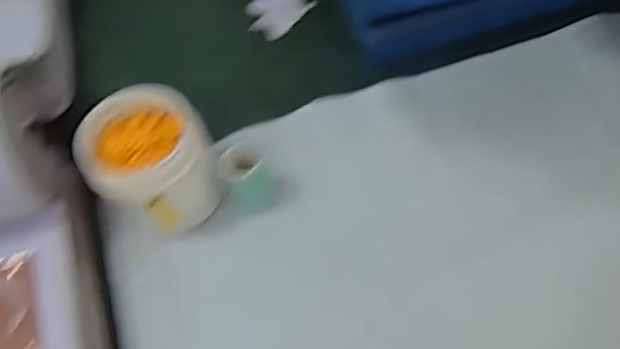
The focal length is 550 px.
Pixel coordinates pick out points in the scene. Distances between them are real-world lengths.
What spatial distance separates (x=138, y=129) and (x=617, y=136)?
44.6cm

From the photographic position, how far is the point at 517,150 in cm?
50.9

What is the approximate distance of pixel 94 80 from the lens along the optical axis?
2.058ft

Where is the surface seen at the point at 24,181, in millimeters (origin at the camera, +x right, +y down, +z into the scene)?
(-225, 6, 463)

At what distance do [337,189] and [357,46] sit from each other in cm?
16.3

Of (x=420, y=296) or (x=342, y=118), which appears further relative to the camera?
(x=342, y=118)

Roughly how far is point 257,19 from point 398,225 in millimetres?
316

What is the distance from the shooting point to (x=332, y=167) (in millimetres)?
529

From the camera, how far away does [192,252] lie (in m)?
0.51

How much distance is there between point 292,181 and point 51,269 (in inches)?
8.43

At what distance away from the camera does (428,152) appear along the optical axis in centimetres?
52.4

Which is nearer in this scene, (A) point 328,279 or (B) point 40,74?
(A) point 328,279

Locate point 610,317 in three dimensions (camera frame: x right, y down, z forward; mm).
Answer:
(257, 122, 439)

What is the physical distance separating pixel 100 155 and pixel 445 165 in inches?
12.02

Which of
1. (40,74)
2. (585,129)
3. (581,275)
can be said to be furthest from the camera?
(40,74)

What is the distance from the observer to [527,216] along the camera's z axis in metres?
0.48

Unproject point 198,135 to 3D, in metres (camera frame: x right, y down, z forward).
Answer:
(-0.097, -0.035, 0.499)

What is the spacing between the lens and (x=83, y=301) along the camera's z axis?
478 mm

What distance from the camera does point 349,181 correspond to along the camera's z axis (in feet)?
1.71

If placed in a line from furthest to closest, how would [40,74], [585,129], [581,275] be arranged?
1. [40,74]
2. [585,129]
3. [581,275]

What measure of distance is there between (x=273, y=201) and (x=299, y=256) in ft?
0.20

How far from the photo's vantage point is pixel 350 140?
0.54 m

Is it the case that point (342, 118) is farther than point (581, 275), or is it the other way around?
point (342, 118)
